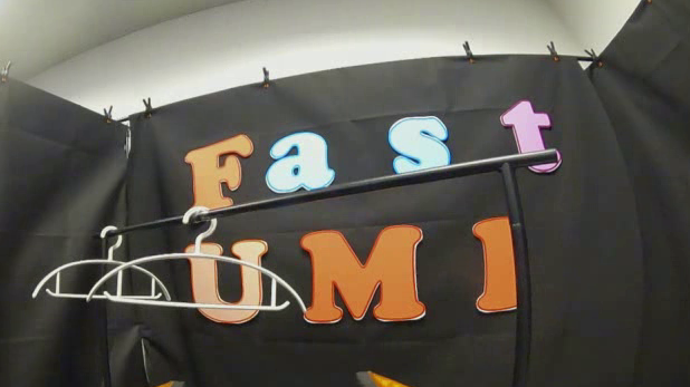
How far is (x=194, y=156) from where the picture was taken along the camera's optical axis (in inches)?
60.18

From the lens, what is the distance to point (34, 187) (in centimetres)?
105.4

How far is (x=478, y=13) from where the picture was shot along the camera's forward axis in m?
2.026

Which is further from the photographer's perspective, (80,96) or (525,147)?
(80,96)

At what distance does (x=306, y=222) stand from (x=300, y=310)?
0.358 m

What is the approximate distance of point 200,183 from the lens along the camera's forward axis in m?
1.467

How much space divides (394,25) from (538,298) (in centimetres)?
191.7

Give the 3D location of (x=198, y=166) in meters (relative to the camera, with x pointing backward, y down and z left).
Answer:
(-1.504, -0.147, 0.648)

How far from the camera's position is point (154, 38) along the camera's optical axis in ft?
7.632

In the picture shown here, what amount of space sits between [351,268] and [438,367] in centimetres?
48.8

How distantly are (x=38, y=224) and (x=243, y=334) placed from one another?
0.976 m

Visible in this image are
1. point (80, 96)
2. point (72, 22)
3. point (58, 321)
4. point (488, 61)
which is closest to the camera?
point (58, 321)

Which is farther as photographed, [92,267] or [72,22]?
[72,22]

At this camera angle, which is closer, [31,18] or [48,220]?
[48,220]

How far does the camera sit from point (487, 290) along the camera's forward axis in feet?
3.497

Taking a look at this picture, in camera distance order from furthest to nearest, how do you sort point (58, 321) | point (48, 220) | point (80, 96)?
1. point (80, 96)
2. point (48, 220)
3. point (58, 321)

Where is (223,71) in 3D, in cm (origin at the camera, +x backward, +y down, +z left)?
(-206.9, -89.7, 72.2)

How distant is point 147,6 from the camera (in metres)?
1.981

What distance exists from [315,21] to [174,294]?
205.4cm

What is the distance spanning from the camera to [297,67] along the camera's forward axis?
1.844 metres

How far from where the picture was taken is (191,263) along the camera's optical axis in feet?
4.415

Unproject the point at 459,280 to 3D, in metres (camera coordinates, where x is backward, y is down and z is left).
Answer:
(-1.099, 0.305, -0.384)

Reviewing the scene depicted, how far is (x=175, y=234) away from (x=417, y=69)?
4.291 ft
